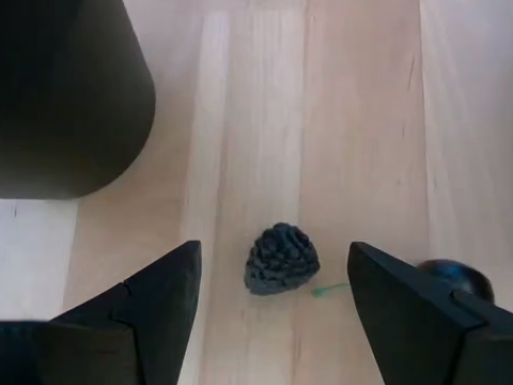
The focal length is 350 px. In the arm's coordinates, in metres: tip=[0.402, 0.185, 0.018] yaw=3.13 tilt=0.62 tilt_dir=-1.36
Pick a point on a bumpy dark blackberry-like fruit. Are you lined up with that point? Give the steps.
Bumpy dark blackberry-like fruit: pixel (281, 266)
Spot straight below the gripper: (278, 257)
Gap right in the picture ~ 0.001 m
Gap up in the picture ~ -0.002 m
Picture right, in the arm's axes = (cos(yaw), sin(yaw)) = (cos(3.13), sin(3.13)) = (-1.000, 0.012)
Picture up, in the arm's axes = (-sin(yaw), cos(yaw)) = (-0.012, -1.000)
Move = gap right * picture right + gap up * picture up = 0.001 * (-1.000, 0.012) + (-0.002) * (-0.012, -1.000) = (-0.001, 0.002) m
New position = tip + move = (0.402, 0.185) + (-0.001, 0.002) = (0.401, 0.187) m
Distance to move = sqrt((-0.001)**2 + 0.002**2) = 0.002 m
Lined up (within 0.02 m)? 0.002 < 0.02, so yes
